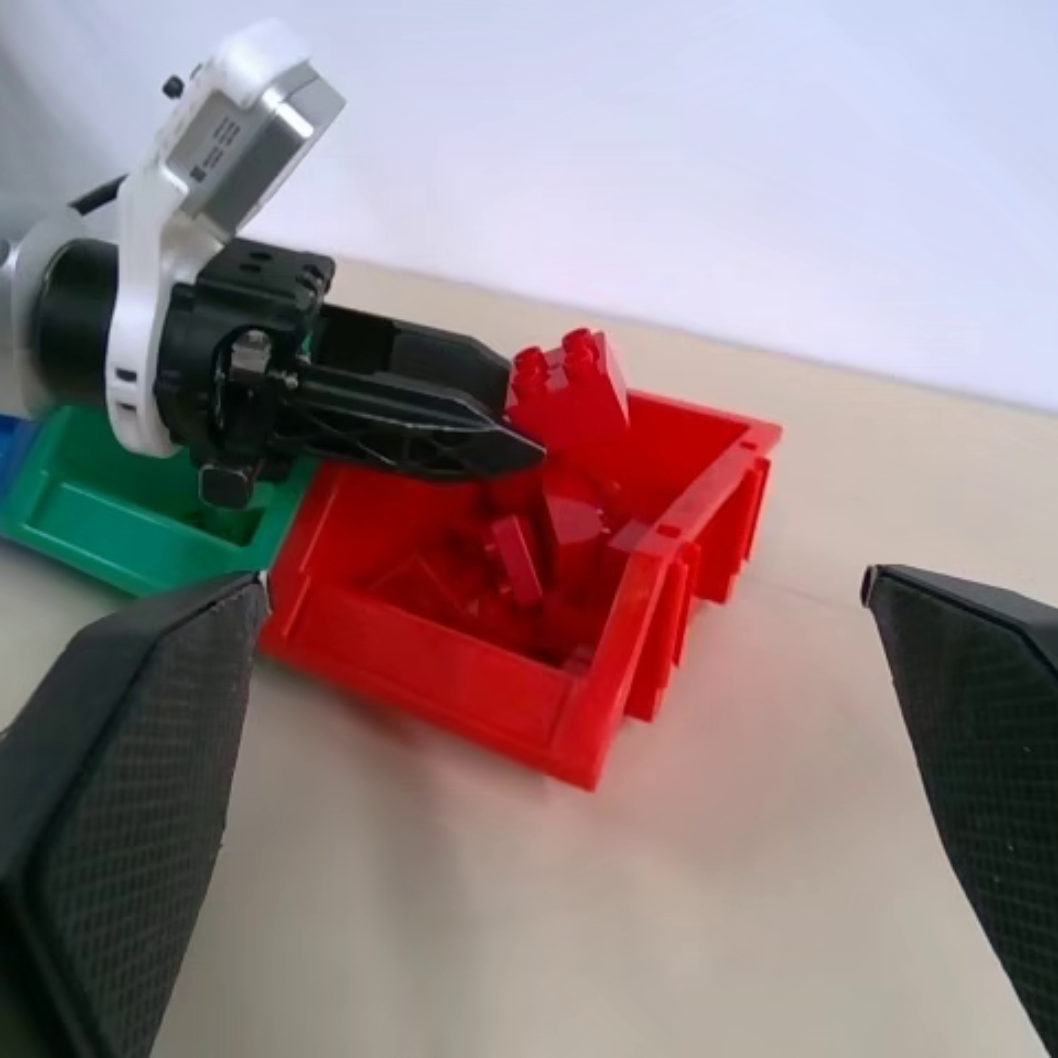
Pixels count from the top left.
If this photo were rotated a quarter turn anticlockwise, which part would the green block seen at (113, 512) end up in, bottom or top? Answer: bottom
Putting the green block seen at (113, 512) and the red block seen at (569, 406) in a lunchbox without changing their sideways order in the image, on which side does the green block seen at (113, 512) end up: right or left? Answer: left
